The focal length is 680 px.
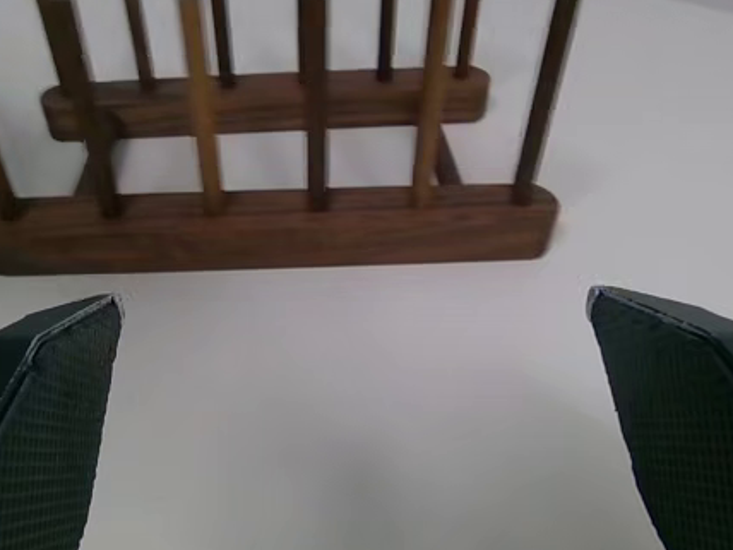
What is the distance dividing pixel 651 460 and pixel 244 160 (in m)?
0.239

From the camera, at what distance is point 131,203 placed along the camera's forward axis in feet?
0.780

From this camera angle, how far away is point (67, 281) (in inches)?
9.17

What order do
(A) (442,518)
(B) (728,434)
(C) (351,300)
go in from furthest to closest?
(C) (351,300) → (A) (442,518) → (B) (728,434)

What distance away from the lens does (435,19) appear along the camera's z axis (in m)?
0.205

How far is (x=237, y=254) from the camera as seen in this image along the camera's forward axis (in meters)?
0.239

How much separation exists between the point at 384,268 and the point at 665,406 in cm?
16.4

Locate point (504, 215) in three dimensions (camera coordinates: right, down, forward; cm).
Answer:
(4.7, -2.1, 23.9)

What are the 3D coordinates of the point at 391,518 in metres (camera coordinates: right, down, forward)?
(0.006, 0.060, 0.167)

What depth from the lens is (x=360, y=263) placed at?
0.247 meters

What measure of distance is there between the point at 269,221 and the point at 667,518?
0.571 feet

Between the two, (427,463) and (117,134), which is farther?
(117,134)

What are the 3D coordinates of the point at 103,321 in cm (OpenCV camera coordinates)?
(-3.7, 0.7, 9.2)

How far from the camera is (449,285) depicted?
23.9 cm

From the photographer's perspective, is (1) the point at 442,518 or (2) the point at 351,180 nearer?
(1) the point at 442,518

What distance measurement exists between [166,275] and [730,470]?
0.649ft

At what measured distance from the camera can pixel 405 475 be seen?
6.89 inches

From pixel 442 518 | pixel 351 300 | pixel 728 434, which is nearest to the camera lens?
pixel 728 434

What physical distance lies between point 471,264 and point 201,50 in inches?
4.65

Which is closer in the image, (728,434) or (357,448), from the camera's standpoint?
(728,434)

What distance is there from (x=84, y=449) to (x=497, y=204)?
18.4 centimetres

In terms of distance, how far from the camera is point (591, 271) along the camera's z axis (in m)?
0.245

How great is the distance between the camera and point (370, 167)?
0.294m
